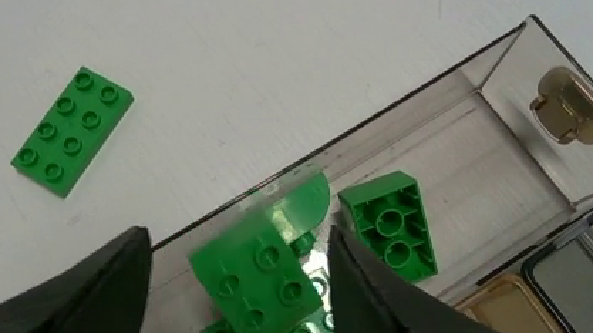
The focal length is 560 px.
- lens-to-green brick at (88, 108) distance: 28.7 centimetres
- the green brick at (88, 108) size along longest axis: 6.2 centimetres
